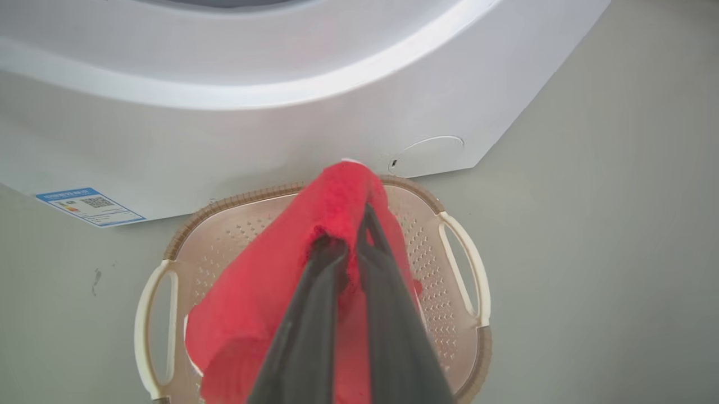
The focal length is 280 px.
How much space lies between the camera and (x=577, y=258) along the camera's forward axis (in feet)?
1.41

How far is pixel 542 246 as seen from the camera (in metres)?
0.44

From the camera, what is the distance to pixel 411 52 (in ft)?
0.80

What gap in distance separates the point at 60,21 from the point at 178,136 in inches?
4.48

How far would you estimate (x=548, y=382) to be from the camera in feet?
1.15

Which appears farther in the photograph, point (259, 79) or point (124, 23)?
point (259, 79)

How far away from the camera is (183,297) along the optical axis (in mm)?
278

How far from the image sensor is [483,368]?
0.23m

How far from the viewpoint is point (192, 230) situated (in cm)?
29.0

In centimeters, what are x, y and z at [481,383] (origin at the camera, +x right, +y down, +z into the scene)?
(10.2, 15.6, 22.1)

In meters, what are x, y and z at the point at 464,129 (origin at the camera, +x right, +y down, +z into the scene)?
(0.135, -0.081, 0.350)

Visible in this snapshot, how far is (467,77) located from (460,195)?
0.25 metres

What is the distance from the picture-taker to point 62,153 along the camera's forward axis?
25.2 cm

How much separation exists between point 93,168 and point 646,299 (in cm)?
75.1

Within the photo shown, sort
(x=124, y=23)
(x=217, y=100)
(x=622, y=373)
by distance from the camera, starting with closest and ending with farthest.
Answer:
(x=124, y=23) < (x=217, y=100) < (x=622, y=373)

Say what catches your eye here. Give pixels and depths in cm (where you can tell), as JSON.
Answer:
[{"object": "basket", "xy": [466, 252]}, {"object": "blue label", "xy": [90, 206], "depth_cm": 34.1}]

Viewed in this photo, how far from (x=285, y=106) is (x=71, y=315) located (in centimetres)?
43.3

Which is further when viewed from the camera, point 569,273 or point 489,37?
point 569,273
